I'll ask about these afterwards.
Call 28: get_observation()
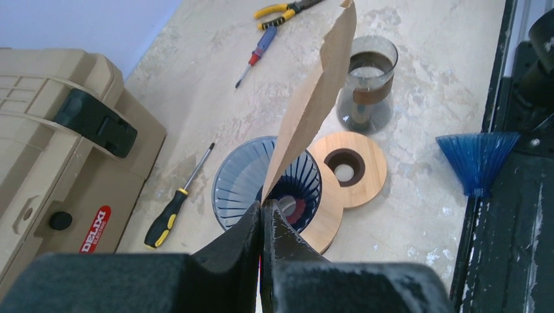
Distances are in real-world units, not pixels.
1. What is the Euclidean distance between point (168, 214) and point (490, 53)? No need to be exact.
595 mm.
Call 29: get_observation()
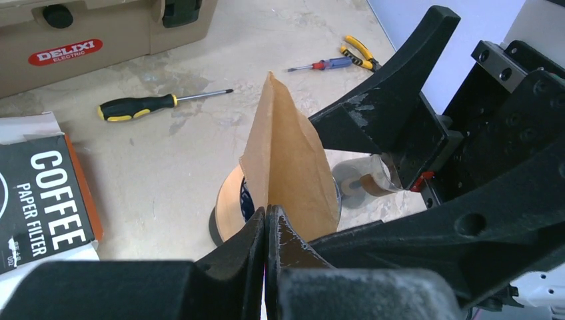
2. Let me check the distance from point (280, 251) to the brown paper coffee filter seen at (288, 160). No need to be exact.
68 mm.
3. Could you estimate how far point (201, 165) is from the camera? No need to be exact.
433 mm.
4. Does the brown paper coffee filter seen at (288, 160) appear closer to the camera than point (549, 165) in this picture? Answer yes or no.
No.
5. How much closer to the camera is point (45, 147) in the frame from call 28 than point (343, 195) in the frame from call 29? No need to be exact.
157 mm.
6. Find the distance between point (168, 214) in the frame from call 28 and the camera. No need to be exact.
448 mm.
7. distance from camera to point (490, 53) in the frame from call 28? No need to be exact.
467 mm.
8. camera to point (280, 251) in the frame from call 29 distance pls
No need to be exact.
85 mm.
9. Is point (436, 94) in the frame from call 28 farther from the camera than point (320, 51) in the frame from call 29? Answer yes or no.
No.
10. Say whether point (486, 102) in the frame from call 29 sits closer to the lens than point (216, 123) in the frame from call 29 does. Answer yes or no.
Yes.
